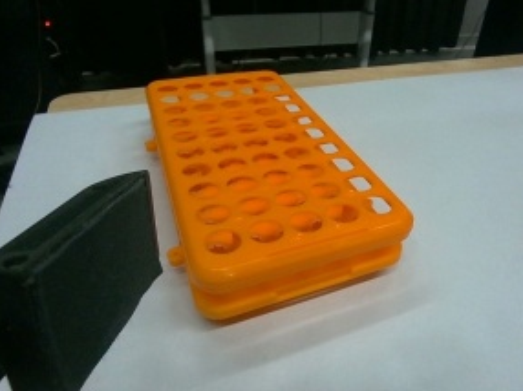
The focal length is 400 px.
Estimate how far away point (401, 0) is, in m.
2.397
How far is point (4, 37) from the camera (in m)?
1.151
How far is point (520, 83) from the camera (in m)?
0.553
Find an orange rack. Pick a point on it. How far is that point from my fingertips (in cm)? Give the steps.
Where the fingertips would meet: pixel (346, 198), depth ≈ 11.4 cm
Orange rack: pixel (295, 221), depth ≈ 22.2 cm
Ahead = object depth − fingertip depth = 22.2 − 11.4 = 10.8 cm
Right of the fingertips ≈ -1.9 cm
Down from the fingertips ≈ 2.0 cm
Distance = √(ahead² + right² + down²) = √(10.8² + (-1.9)² + 2.0²) = 11.1 cm
